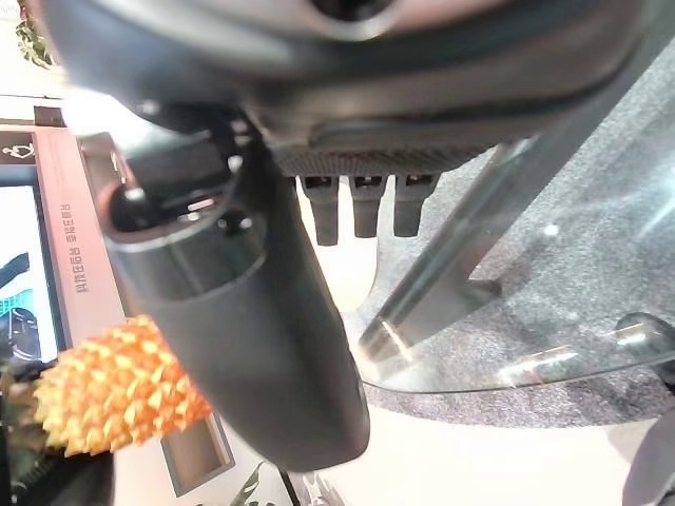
How far does the camera sit from pixel (304, 404), in cm? Roughly is fine.
8cm.

Estimate the camera's range to pixel (35, 425). In cm, please. Roughly is fine.
Close to 18cm.

Say the depth of pixel (255, 445). In cm, please. Roughly is fine.
Approximately 9cm.

What is the distance between the camera and pixel (267, 351), in cm? Roughly is fine.
Roughly 7cm from the viewpoint.

